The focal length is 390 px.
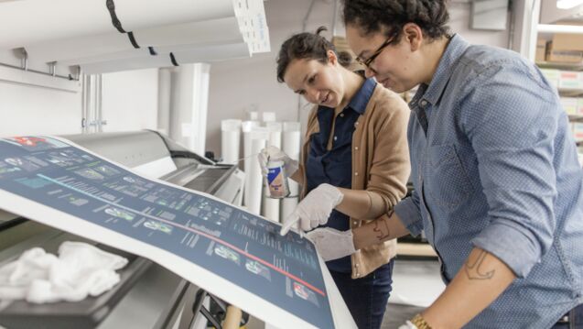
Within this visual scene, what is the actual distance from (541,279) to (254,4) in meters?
0.93

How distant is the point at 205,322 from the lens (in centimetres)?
117

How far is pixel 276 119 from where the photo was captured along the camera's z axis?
3.74m

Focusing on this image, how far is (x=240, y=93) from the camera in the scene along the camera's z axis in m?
3.69

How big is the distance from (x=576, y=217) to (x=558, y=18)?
129 inches

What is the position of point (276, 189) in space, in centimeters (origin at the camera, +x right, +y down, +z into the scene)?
(-5, 8, 127)

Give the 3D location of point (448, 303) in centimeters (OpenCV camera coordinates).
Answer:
(23, 21, 58)

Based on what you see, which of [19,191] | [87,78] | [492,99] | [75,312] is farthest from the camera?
[87,78]

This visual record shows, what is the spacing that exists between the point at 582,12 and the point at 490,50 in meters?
3.05

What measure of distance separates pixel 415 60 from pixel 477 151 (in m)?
0.25

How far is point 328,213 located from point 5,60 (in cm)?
102

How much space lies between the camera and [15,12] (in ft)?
2.83

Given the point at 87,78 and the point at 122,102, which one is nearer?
the point at 87,78

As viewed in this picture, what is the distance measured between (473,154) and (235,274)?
480mm

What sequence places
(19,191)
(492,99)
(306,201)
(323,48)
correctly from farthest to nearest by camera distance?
(323,48)
(306,201)
(492,99)
(19,191)

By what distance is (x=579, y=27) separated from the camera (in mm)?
3260

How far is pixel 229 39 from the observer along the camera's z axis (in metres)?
1.15

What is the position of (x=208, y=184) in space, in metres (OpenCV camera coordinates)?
(-0.30, 0.07, 1.41)

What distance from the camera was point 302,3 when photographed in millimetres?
3596

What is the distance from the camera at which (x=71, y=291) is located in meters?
0.42

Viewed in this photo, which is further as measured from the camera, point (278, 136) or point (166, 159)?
point (278, 136)

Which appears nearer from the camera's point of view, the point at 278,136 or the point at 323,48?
the point at 323,48

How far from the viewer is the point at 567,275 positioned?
0.72m
